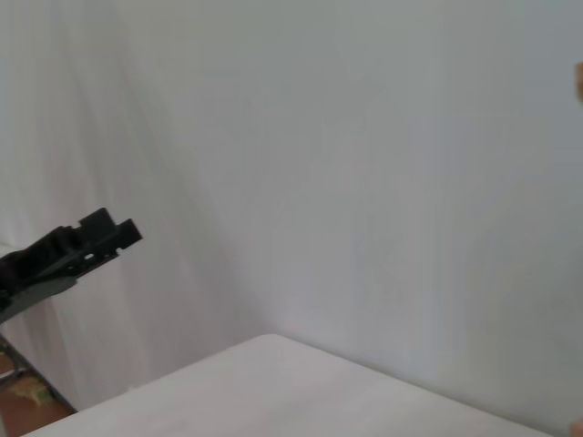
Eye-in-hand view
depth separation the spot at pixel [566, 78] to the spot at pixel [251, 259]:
390mm
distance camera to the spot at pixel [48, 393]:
2372mm
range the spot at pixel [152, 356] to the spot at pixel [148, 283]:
186mm
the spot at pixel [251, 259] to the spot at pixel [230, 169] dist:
137mm
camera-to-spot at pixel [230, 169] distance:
810mm
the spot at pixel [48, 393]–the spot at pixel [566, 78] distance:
2466mm
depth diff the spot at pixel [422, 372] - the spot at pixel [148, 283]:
-490mm
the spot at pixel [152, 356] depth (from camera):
1202mm
